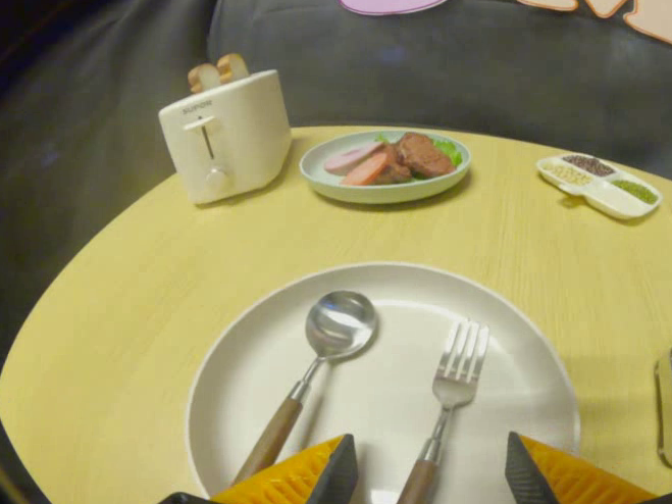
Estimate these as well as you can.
- depth of the spot at pixel (309, 389) (cm): 18
- depth reading for the spot at pixel (224, 360) (cm): 19
- depth difference (the spot at pixel (287, 276) farther than the spot at pixel (630, 446)) (cm): 19
- which farther the spot at pixel (493, 184) or the spot at pixel (460, 278): spot at pixel (493, 184)
- distance camera to the spot at pixel (611, 383) (cm): 14
